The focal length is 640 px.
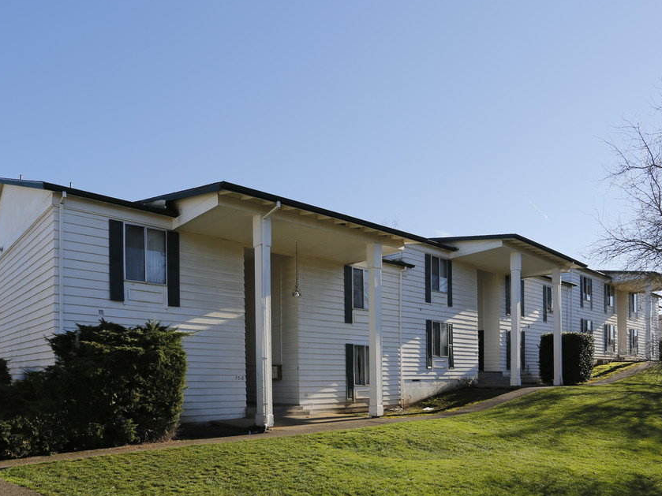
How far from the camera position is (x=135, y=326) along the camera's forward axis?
12.8m

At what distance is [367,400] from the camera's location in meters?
20.1

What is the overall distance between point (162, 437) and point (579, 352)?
18.5m

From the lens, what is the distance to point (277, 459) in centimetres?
974

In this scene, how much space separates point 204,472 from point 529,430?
26.0ft

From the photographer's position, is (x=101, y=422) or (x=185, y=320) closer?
(x=101, y=422)

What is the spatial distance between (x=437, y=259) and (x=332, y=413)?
314 inches

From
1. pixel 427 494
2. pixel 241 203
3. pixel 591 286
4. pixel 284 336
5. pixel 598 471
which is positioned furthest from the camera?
pixel 591 286

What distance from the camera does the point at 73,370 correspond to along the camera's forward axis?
1042cm

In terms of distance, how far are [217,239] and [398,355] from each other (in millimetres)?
8535

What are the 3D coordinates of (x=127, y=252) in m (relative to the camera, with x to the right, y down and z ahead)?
(-4.41, 0.10, 13.74)

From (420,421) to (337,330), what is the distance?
5.44 metres

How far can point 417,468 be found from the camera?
956 cm

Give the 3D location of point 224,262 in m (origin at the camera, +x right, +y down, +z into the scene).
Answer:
(-2.62, 0.35, 15.68)

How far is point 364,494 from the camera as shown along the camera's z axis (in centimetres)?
806

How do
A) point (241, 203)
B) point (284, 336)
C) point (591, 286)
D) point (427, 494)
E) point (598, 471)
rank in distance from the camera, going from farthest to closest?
point (591, 286) > point (284, 336) > point (241, 203) > point (598, 471) > point (427, 494)

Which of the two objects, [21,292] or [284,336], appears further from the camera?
[284,336]

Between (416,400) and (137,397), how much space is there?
12766 millimetres

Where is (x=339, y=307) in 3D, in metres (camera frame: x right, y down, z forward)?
(0.26, 1.80, 19.50)

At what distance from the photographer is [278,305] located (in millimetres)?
18599

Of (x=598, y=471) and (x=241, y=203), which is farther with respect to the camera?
(x=241, y=203)

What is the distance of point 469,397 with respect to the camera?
21771mm

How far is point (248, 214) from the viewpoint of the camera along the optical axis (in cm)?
1375
